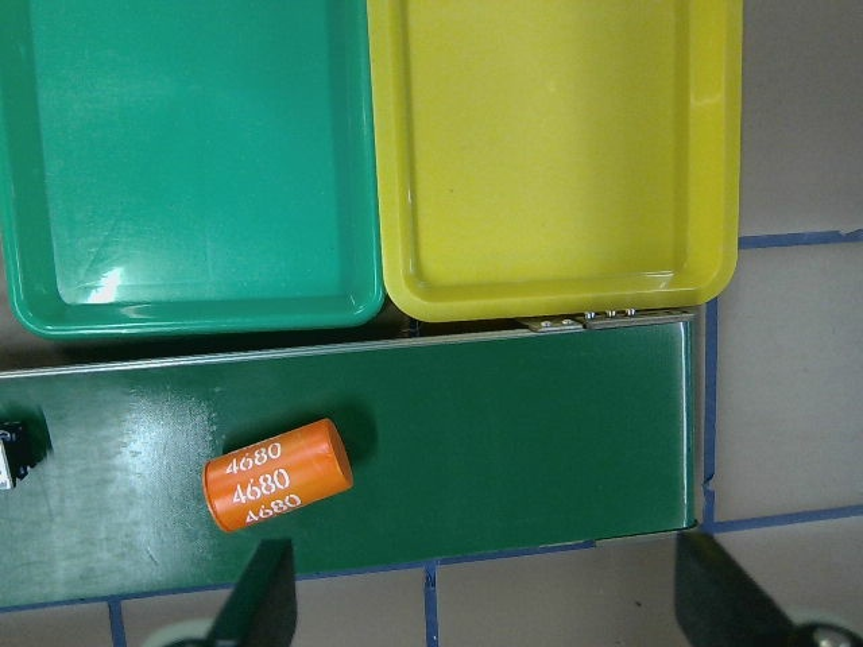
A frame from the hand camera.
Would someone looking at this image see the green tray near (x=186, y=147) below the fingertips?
no
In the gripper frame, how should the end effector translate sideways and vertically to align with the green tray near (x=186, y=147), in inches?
left by 7.3 inches, up by 5.9 inches
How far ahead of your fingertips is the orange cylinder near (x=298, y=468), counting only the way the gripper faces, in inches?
approx. 8.5 inches
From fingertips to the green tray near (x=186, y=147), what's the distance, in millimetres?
approx. 377 millimetres
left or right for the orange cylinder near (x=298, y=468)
left
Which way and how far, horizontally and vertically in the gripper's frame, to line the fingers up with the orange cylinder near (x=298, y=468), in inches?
left by 3.7 inches, down by 2.2 inches
